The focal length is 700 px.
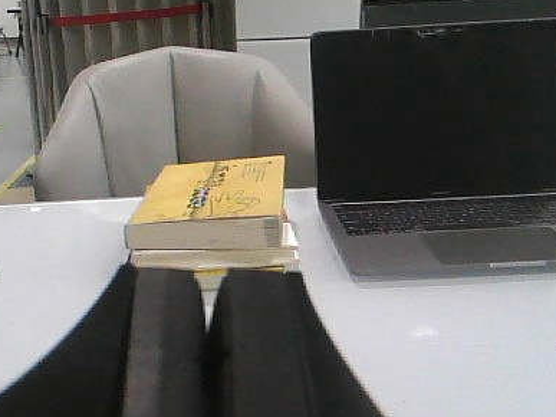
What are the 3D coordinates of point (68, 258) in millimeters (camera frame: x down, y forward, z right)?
(53, 730, -220)

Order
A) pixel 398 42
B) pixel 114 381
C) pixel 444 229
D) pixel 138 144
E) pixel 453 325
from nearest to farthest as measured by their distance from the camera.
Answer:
pixel 114 381 < pixel 453 325 < pixel 444 229 < pixel 398 42 < pixel 138 144

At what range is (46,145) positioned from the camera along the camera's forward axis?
1067mm

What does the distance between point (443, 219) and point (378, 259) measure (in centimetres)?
13.5

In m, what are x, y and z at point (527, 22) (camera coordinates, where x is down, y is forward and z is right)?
(-0.217, 0.840, 0.288)

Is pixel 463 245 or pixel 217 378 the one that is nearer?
pixel 217 378

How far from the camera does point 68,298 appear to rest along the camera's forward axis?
25.14 inches

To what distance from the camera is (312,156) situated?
3.612ft

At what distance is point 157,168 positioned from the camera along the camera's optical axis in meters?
1.180

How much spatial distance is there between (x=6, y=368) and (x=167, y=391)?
49.3 cm

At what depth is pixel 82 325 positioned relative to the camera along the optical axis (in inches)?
3.78

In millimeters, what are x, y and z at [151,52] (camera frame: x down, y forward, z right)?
(-272, 1201, -220)

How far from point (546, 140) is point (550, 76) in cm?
7.4

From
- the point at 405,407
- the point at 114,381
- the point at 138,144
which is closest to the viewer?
the point at 114,381

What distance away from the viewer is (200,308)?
0.358 feet

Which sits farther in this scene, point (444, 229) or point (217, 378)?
point (444, 229)

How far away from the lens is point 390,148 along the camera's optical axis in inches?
33.36

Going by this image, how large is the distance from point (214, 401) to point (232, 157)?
3.645 ft

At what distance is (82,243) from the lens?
769 millimetres

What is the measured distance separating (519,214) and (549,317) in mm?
220

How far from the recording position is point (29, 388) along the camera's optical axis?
79 millimetres

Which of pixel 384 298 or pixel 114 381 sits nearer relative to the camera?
pixel 114 381

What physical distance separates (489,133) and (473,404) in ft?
1.472
